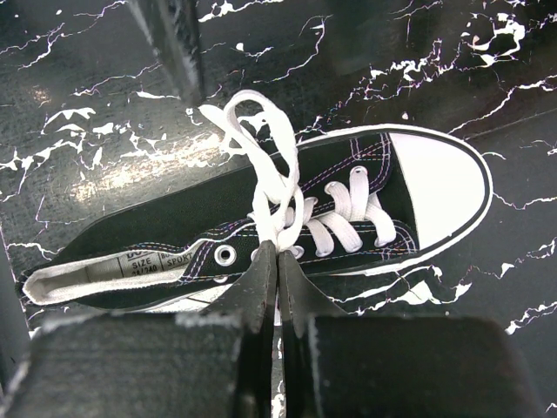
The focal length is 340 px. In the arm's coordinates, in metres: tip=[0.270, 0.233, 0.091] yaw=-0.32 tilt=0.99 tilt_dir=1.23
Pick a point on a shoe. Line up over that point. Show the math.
Shoe: pixel (385, 195)
Spot straight below the gripper: (277, 257)
Error right in the image ≈ 0.060 m
Error up in the image ≈ 0.032 m
Image right, in the arm's axes = (cos(yaw), sin(yaw)) = (cos(-0.32), sin(-0.32)) = (0.949, -0.315)
Image up, in the arm's axes = (-sin(yaw), cos(yaw)) = (0.315, 0.949)
Move = error right × image right + error up × image up = 0.060 × (0.949, -0.315) + 0.032 × (0.315, 0.949) = (0.067, 0.011) m
New position = tip + move = (0.270, 0.233) + (0.067, 0.011) = (0.337, 0.244) m
Length of the move = √(0.067² + 0.011²) = 0.068 m
Lined up to begin with (within 0.02 m)? 0.068 ≥ 0.02, so no
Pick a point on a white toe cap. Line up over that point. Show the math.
White toe cap: pixel (447, 183)
Spot straight below the gripper: (277, 257)
Error right in the image ≈ 0.096 m
Error up in the image ≈ 0.039 m
Image right, in the arm's axes = (cos(yaw), sin(yaw)) = (cos(-0.32), sin(-0.32)) = (0.949, -0.315)
Image up, in the arm's axes = (-sin(yaw), cos(yaw)) = (0.315, 0.949)
Move = error right × image right + error up × image up = 0.096 × (0.949, -0.315) + 0.039 × (0.315, 0.949) = (0.103, 0.007) m
New position = tip + move = (0.270, 0.233) + (0.103, 0.007) = (0.373, 0.240) m
Length of the move = √(0.103² + 0.007²) = 0.103 m
Lined up to begin with (within 0.02 m)? 0.103 ≥ 0.02, so no
